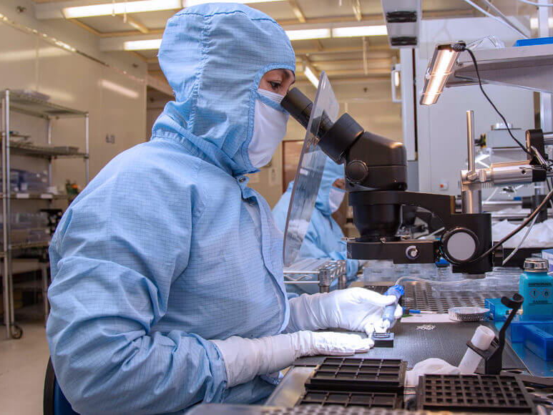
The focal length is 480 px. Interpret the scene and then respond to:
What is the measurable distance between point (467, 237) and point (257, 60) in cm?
65

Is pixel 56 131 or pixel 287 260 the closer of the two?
pixel 287 260

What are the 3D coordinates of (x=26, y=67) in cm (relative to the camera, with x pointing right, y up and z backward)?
(-280, 157, -539)

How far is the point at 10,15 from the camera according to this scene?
5.24m

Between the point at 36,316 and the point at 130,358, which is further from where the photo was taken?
the point at 36,316

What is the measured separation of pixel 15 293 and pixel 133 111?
3.30m

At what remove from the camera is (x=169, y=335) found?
3.19 feet

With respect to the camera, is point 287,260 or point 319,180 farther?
point 319,180

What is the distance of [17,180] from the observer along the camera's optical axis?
4990 mm

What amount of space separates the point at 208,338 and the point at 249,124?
0.51 metres

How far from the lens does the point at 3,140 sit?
14.8 ft

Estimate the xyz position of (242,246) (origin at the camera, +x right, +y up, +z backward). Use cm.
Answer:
(-8, -9, -110)

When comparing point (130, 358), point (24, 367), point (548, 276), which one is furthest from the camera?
point (24, 367)

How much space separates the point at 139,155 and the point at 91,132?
5.95m

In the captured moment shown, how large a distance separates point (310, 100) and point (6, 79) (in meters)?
5.10

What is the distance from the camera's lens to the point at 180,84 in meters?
1.18

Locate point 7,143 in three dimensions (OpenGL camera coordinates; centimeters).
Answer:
(-252, 60, -451)

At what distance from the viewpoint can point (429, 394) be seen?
66 centimetres

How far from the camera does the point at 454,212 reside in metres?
0.91

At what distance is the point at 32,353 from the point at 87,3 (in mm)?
3716

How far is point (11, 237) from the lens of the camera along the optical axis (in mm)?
4647

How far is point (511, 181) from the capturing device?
91cm

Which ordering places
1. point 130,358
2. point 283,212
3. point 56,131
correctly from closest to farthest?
point 130,358
point 283,212
point 56,131
